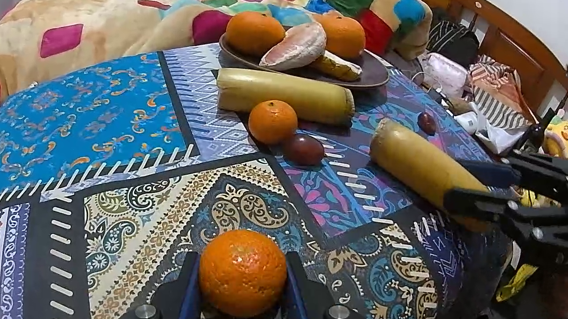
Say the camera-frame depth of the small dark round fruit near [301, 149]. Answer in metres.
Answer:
0.173
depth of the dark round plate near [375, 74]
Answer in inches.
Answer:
10.6
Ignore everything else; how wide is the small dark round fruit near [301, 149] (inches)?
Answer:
1.1
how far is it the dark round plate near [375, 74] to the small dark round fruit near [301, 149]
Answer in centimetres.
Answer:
18.4
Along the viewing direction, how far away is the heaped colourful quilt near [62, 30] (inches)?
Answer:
15.5
